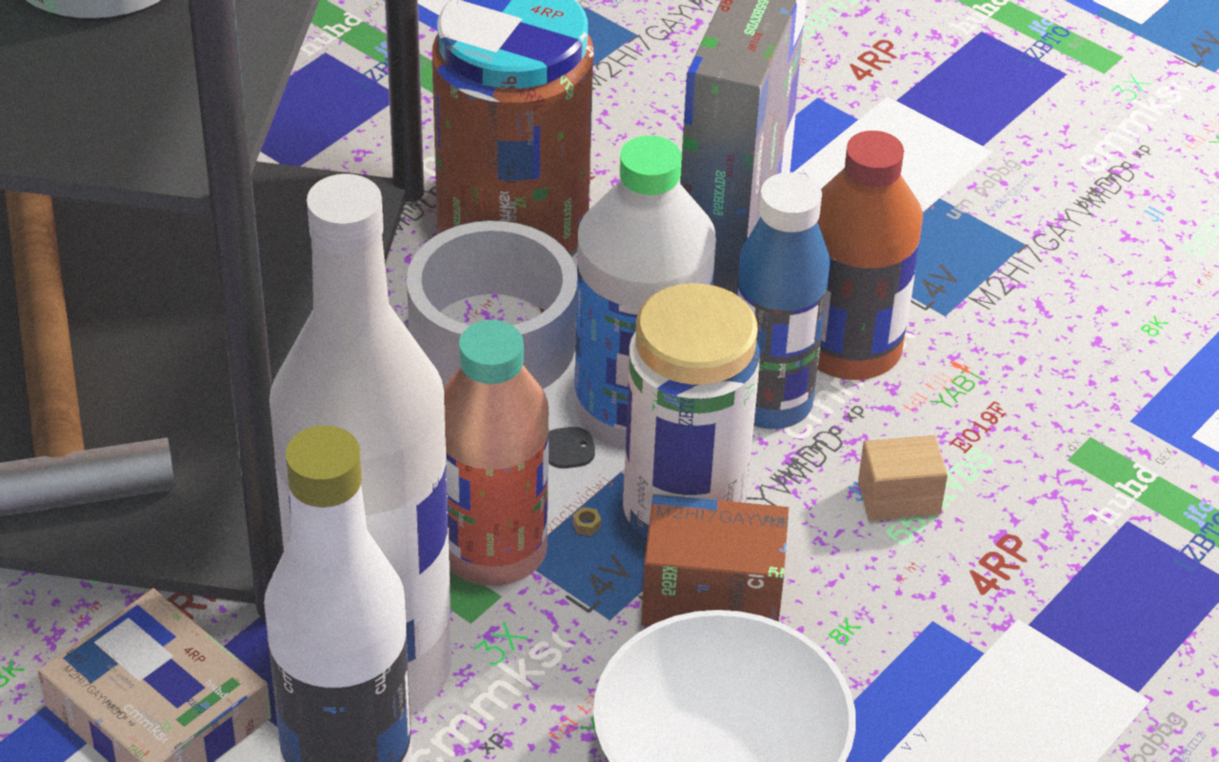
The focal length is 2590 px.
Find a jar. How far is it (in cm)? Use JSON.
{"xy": [513, 114], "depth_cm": 137.9}
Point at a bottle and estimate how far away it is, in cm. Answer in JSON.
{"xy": [786, 297], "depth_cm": 131.6}
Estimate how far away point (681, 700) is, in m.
1.25
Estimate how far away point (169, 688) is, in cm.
121.8
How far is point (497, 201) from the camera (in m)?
1.42
